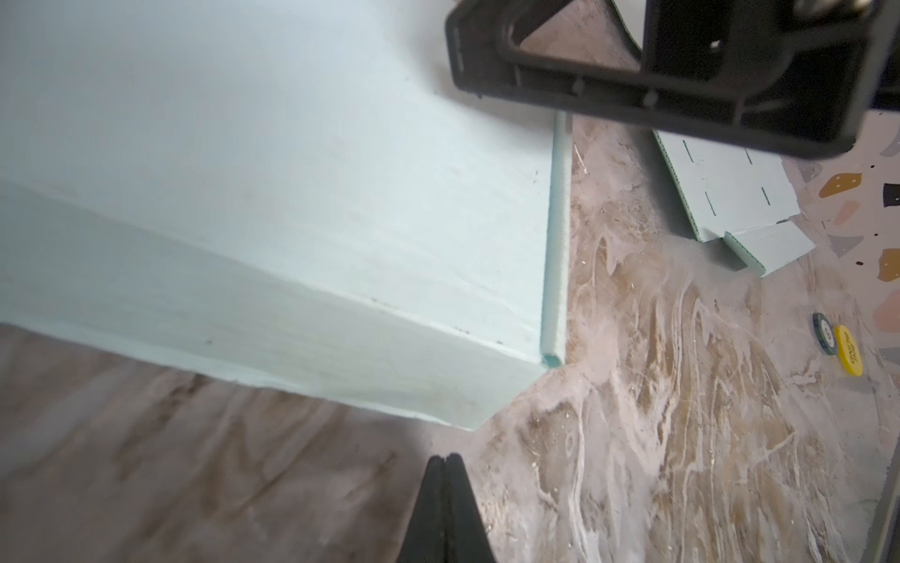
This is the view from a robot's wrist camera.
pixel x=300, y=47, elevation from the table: 4.1 centimetres
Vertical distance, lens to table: 10.6 centimetres
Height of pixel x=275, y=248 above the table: 4.1 centimetres
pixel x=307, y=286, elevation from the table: 4.1 centimetres
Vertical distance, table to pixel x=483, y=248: 4.6 centimetres
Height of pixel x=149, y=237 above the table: 3.8 centimetres
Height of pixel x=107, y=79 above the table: 3.9 centimetres
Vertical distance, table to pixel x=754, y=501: 0.0 centimetres
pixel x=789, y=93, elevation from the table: 9.4 centimetres
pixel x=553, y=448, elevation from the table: 0.0 centimetres
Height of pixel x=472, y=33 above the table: 5.9 centimetres
